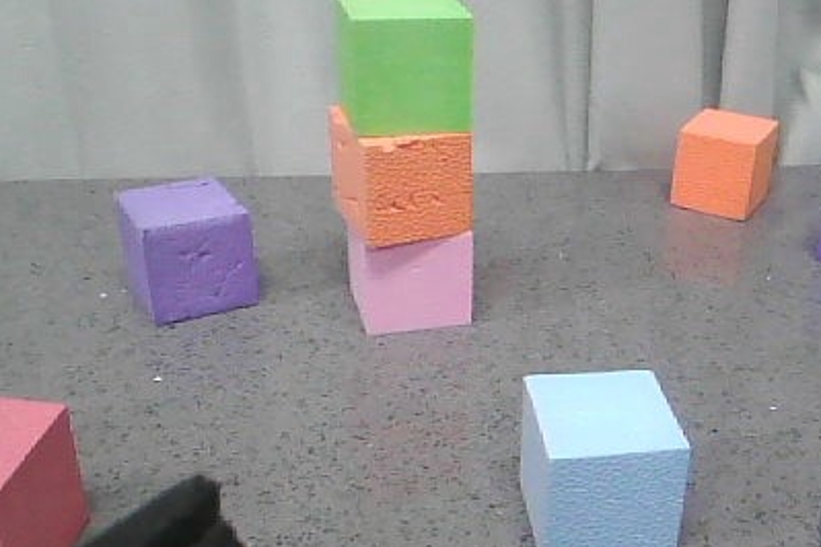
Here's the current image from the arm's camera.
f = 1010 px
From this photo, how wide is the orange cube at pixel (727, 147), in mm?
73 millimeters.
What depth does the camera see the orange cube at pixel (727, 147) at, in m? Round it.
0.73 meters.
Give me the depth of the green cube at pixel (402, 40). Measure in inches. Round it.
20 inches.
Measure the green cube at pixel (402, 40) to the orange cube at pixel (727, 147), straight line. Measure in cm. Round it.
30 centimeters.
